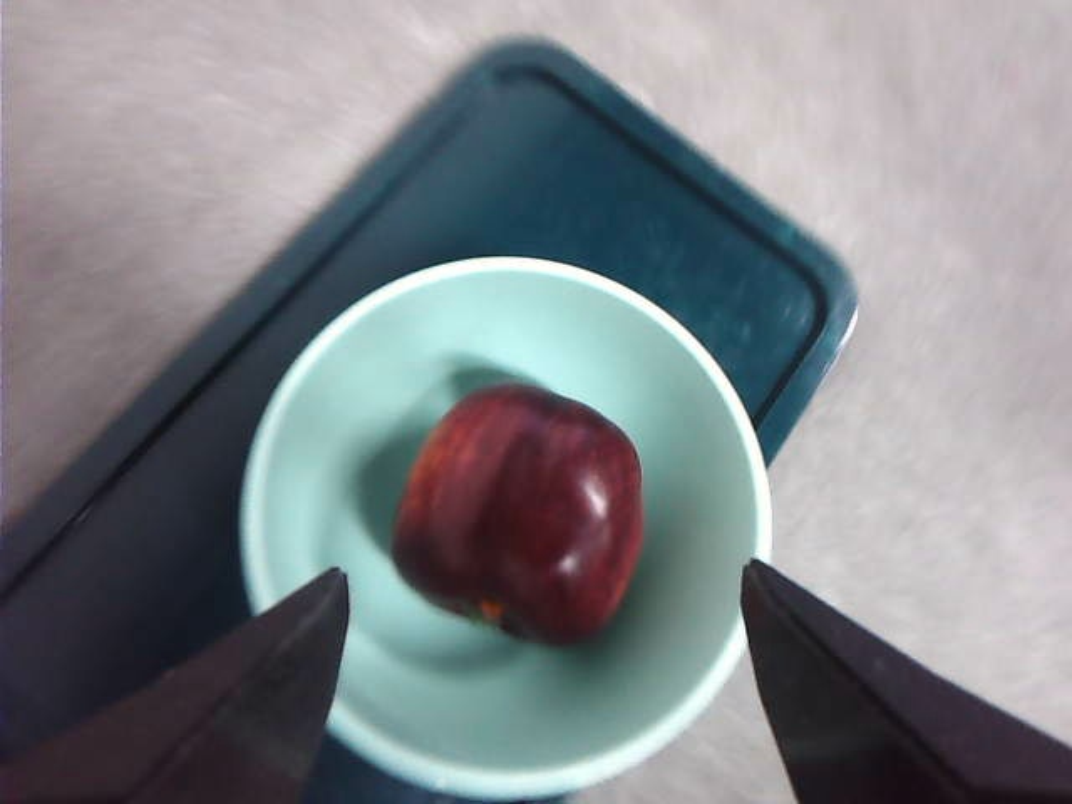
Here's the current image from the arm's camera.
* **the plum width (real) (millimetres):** 64
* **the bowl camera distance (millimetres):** 193
